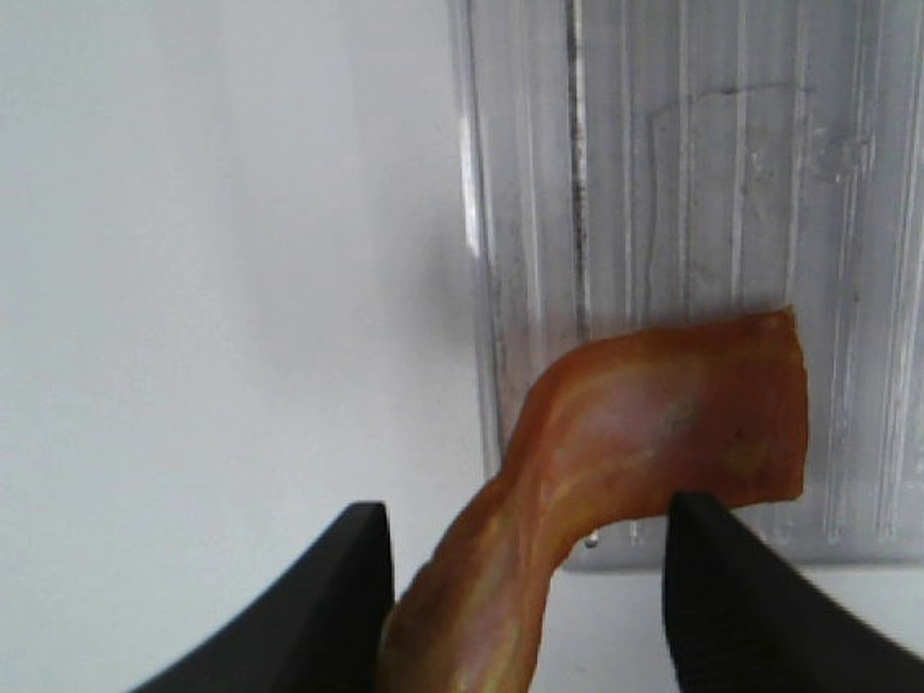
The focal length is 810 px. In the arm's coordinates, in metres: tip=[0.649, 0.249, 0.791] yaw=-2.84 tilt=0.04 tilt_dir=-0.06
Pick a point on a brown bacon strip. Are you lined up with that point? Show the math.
Brown bacon strip: at (656, 430)
Spot straight below the gripper: (521, 532)
Offset right in the image ≈ 0.029 m
Offset up in the image ≈ -0.005 m (measured in the arm's xy plane; from this camera angle, the point appears above the landing spot)
Image right, in the arm's axes = (cos(yaw), sin(yaw)) = (cos(-2.84), sin(-2.84)) = (-0.955, -0.297)
Image up, in the arm's axes = (-sin(yaw), cos(yaw)) = (0.297, -0.955)
Move = offset right × image right + offset up × image up = 0.029 × (-0.955, -0.297) + (-0.005) × (0.297, -0.955) = (-0.029, -0.004) m
New position = tip + move = (0.649, 0.249) + (-0.029, -0.004) = (0.620, 0.245) m
Length of the move = √((-0.029)² + (-0.004)²) = 0.029 m
Lined up (within 0.02 m)? 0.029 ≥ 0.02, so no
